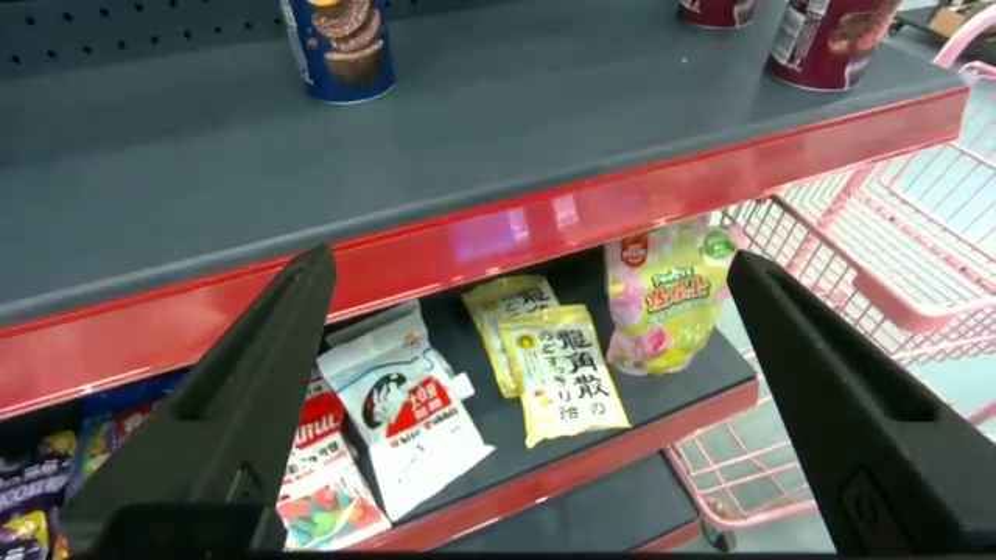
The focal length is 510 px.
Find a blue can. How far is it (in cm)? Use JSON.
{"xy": [336, 28], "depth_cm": 32.4}
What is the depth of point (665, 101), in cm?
35.3
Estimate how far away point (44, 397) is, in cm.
23.8
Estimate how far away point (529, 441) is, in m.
0.612
